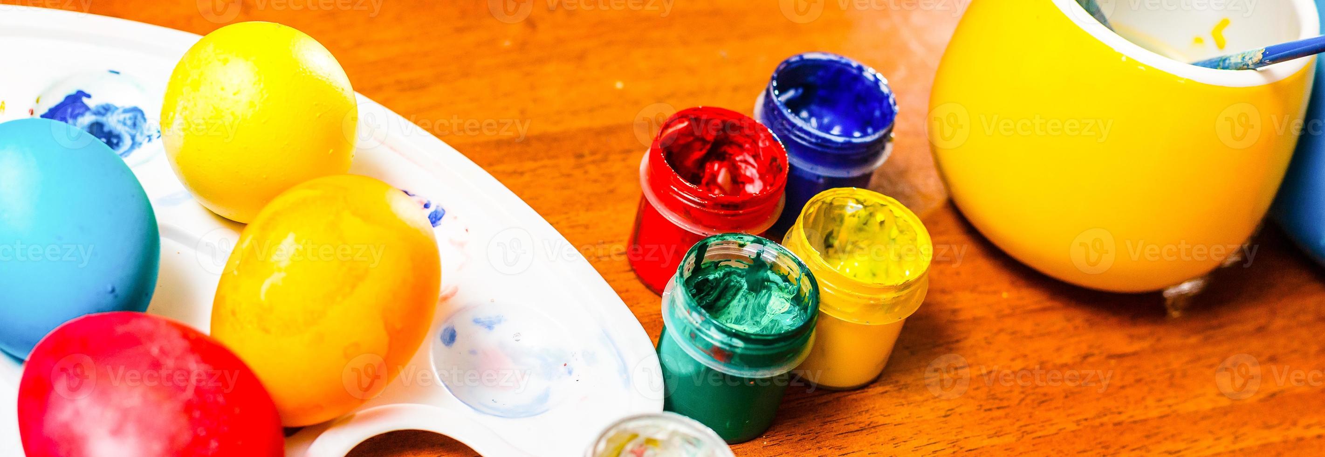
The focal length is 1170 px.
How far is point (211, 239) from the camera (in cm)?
25.2
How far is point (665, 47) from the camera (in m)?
0.34
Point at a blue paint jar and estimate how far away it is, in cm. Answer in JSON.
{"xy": [827, 125], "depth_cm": 30.1}
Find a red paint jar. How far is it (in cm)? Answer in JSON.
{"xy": [704, 187], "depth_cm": 26.8}
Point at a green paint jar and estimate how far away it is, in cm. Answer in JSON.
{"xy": [736, 331], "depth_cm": 22.1}
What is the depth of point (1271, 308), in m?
0.29
